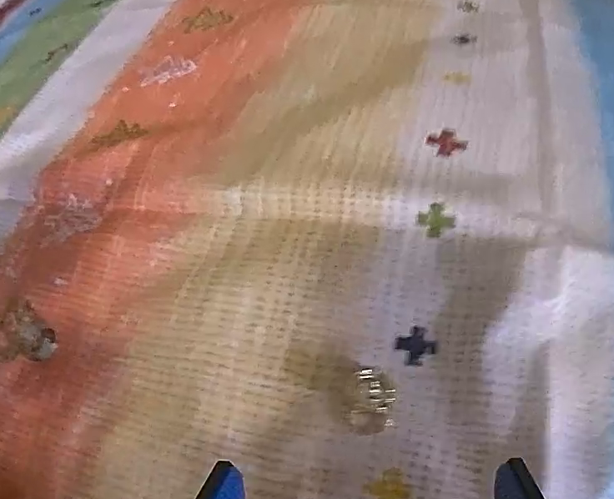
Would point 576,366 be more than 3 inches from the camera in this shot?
yep
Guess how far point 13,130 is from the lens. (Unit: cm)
about 32.0 centimetres
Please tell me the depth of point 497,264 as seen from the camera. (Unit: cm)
about 19.9 centimetres
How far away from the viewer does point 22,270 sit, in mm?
about 242 millimetres
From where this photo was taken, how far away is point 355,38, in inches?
about 12.7 inches
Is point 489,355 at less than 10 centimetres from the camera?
nope
